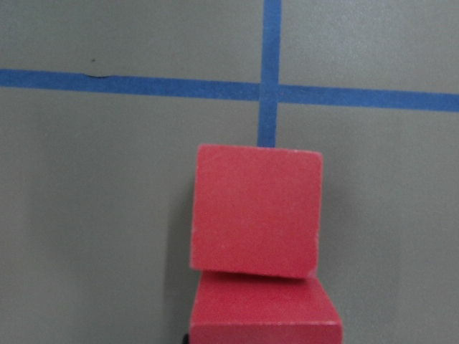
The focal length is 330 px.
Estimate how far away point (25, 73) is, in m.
0.186
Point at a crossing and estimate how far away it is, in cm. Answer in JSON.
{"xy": [270, 90], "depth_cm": 18.2}
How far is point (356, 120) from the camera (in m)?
0.181
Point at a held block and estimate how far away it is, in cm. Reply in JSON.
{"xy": [262, 309], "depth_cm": 11.6}
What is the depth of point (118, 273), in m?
0.183
